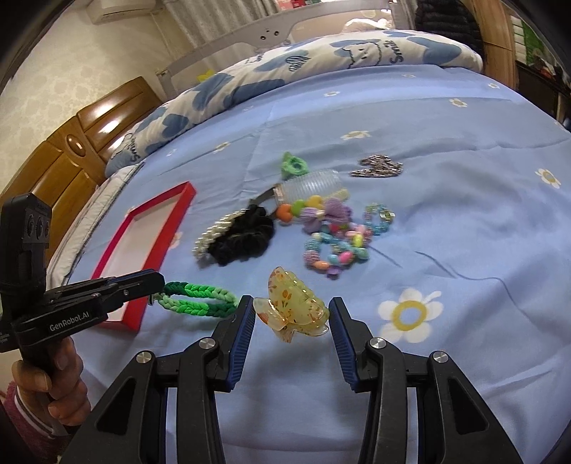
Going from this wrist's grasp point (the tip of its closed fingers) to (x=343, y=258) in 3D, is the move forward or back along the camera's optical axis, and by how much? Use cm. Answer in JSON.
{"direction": "forward", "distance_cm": 4.8}

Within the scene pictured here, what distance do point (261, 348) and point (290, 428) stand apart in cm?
6.7

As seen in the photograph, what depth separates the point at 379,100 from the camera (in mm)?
397

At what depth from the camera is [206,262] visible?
24.6 cm

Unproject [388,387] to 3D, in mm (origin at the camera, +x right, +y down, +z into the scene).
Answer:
(30, 44, 53)

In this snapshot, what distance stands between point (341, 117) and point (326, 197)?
263 millimetres

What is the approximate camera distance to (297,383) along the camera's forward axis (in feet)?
0.42

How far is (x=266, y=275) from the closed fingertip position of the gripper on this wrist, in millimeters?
81

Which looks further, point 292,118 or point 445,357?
point 292,118

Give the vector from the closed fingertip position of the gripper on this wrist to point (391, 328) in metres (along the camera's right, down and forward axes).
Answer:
(0.067, 0.019, 0.000)

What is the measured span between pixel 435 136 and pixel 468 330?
298 millimetres

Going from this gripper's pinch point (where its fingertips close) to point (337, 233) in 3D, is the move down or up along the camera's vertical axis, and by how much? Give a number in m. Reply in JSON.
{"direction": "up", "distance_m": 0.048}

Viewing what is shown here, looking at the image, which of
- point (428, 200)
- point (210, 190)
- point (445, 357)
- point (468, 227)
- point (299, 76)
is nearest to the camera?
point (445, 357)

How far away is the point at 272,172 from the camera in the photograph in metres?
0.33

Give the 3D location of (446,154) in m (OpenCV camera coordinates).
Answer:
(0.215, -0.125, 0.226)

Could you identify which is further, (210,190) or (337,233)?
(210,190)

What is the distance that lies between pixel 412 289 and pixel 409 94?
51.2 centimetres

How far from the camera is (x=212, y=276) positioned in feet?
0.75

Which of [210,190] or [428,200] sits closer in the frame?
[428,200]

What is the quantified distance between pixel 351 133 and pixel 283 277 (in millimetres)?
307

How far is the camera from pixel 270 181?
31.4cm

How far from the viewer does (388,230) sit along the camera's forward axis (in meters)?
0.19

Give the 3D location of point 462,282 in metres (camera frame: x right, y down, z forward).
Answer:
(0.125, 0.027, 0.122)

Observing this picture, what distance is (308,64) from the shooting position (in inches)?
24.63

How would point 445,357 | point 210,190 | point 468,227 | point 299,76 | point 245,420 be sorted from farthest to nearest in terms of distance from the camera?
point 299,76, point 210,190, point 468,227, point 245,420, point 445,357

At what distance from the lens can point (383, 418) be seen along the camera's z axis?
0.04 metres

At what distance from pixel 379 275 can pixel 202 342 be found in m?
0.14
